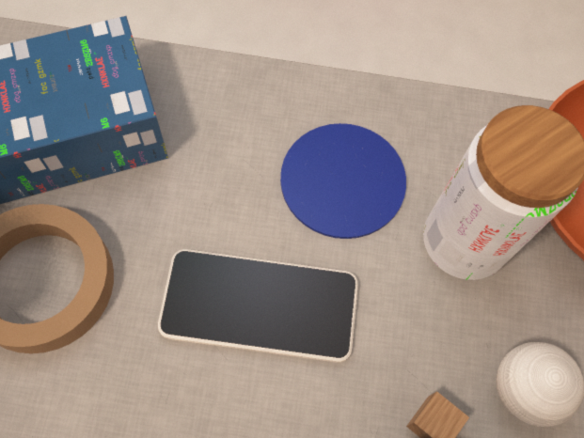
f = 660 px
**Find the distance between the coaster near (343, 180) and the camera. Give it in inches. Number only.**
21.0

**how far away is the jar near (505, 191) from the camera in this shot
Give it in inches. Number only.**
14.9

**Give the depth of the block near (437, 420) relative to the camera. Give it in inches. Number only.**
17.4

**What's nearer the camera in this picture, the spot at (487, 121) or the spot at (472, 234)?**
spot at (472, 234)

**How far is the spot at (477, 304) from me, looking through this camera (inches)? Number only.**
19.8

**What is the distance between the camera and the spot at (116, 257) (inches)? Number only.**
19.9

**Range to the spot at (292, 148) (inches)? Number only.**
21.4

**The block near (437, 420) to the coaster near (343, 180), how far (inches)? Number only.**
7.8

